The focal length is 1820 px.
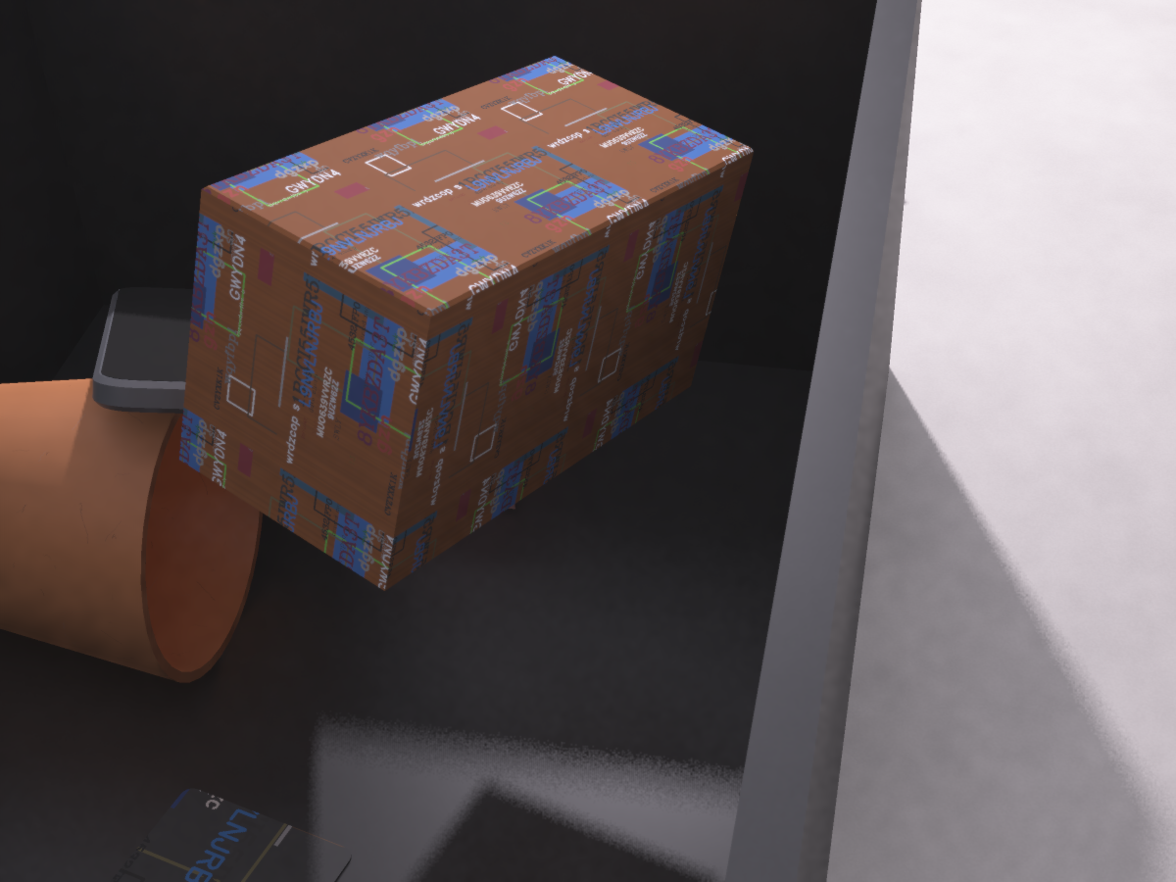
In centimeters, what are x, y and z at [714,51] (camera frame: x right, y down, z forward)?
(3.9, -12.0, 56.0)

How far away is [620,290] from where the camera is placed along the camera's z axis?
0.428 metres

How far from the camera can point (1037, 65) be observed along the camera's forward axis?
79.5cm

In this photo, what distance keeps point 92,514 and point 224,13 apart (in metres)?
0.191

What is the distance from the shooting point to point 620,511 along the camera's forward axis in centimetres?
58.0

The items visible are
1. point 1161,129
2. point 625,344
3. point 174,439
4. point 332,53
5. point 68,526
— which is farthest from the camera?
point 1161,129

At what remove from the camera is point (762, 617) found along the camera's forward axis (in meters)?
0.542

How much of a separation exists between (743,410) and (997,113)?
22.9cm

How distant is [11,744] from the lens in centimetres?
51.5

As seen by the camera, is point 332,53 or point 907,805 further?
point 332,53

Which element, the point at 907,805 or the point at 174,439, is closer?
the point at 907,805

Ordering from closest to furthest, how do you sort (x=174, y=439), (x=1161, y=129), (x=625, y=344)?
(x=625, y=344)
(x=174, y=439)
(x=1161, y=129)

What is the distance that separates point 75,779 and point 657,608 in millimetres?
174

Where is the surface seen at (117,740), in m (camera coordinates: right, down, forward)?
(-0.133, 0.085, 0.515)

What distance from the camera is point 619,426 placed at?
46.7 cm

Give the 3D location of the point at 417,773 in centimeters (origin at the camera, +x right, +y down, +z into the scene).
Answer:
(-4.7, 9.2, 50.1)

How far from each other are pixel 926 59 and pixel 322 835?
473 millimetres

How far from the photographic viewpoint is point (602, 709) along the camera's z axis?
1.696 ft

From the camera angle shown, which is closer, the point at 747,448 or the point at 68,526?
the point at 68,526

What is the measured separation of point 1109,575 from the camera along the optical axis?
554 mm

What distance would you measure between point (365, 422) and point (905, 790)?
0.200 m

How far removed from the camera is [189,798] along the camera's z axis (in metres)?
0.497

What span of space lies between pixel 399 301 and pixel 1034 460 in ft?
0.979
